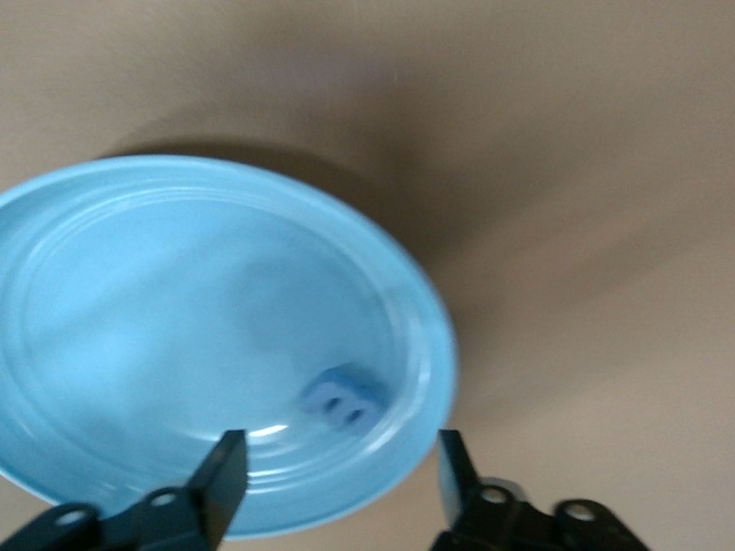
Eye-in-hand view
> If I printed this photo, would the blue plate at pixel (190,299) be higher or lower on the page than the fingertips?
higher
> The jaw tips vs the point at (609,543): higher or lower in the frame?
higher
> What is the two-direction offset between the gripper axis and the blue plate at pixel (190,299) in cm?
left: 6.1; up: 5.4
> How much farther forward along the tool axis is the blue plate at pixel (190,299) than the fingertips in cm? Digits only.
1.4
